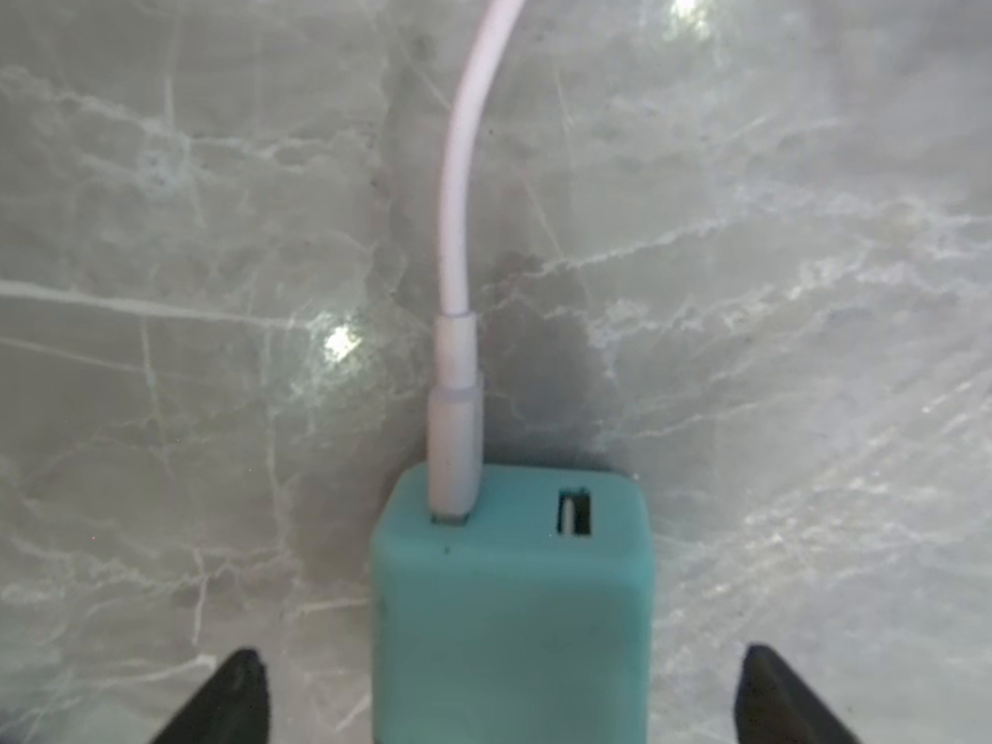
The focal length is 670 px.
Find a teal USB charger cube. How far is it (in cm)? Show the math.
Position in the image: (509, 595)
Edge pixels: (374, 643), (649, 656)
Size in the image = sqrt((649 - 374)**2 + (656 - 643)**2) = 275 px
Actual size ~ 3.9 cm
Depth = focal length * actual size / size in the image = 670 * 3.9 / 275 = 9.5 cm
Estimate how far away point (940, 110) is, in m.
0.096
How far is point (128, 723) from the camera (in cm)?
13.8
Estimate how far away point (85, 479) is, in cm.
12.6
